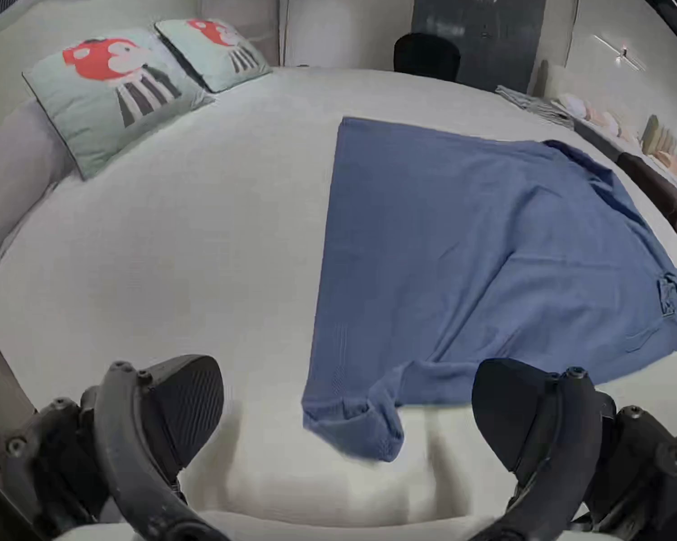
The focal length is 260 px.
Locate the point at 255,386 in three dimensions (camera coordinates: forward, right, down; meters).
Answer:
(0.146, -0.052, 0.073)

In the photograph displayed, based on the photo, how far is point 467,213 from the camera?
0.239m

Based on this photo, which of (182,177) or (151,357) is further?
(182,177)

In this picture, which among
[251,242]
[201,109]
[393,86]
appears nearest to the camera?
[251,242]

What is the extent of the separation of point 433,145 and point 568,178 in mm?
261

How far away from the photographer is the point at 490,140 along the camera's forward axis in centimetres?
38.7

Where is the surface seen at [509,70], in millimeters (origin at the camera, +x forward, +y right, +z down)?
(1743, 1845, -2101)

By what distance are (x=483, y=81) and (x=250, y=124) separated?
113.91 inches

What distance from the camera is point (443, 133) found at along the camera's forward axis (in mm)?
383

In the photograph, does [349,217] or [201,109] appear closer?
[349,217]

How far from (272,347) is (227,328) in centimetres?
3.6

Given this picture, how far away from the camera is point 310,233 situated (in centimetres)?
22.2

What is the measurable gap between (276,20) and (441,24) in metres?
1.642

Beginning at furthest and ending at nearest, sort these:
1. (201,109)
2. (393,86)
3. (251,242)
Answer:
(393,86)
(201,109)
(251,242)

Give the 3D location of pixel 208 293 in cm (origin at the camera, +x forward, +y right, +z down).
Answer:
(18.4, -10.1, 2.0)

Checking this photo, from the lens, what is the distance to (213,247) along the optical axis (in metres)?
0.212

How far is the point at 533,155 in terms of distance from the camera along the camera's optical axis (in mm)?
353

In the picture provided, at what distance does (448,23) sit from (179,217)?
9.676ft

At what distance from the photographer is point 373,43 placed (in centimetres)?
180.9

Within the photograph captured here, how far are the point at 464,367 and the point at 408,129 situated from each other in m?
0.389

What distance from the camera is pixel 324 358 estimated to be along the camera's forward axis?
0.511 ft

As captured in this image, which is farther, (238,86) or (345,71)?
(345,71)

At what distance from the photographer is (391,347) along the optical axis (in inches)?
6.29
